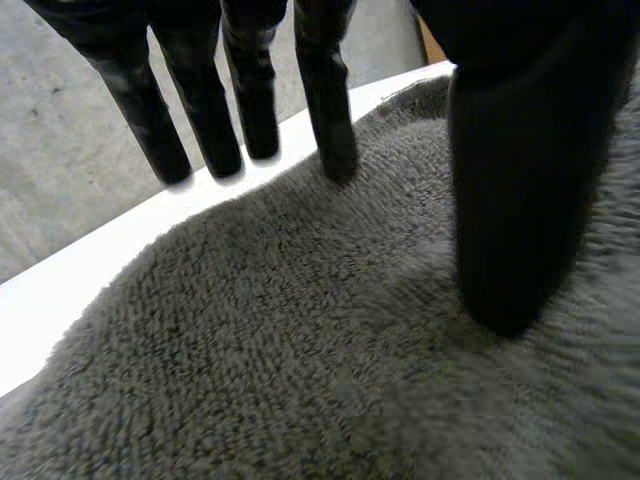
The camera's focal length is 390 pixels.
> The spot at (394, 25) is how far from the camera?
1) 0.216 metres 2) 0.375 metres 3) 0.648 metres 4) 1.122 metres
4)
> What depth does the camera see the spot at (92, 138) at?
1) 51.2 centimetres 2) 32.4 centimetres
1)
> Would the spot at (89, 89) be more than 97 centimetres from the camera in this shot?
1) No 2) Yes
1)
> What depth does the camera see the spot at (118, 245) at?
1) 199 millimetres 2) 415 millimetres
2)
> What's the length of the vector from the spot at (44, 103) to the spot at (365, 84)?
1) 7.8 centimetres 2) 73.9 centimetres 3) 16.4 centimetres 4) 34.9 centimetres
2)
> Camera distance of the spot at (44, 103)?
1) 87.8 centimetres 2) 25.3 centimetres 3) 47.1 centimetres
3)
